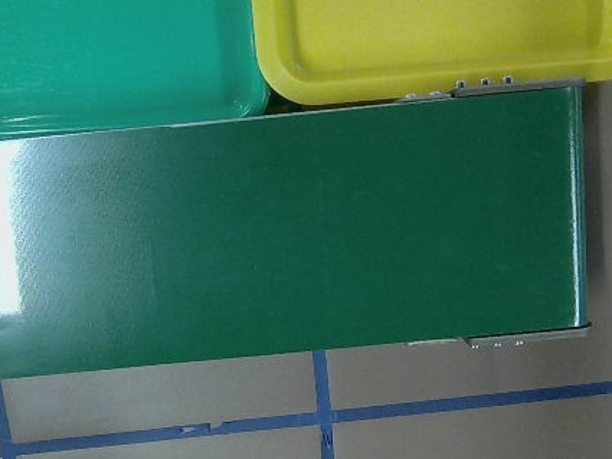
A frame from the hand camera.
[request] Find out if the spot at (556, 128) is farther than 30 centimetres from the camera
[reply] yes
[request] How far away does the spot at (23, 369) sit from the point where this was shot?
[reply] 42.2 centimetres
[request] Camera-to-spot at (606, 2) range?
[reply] 47.3 centimetres
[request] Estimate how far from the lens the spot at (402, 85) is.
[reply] 45.1 centimetres
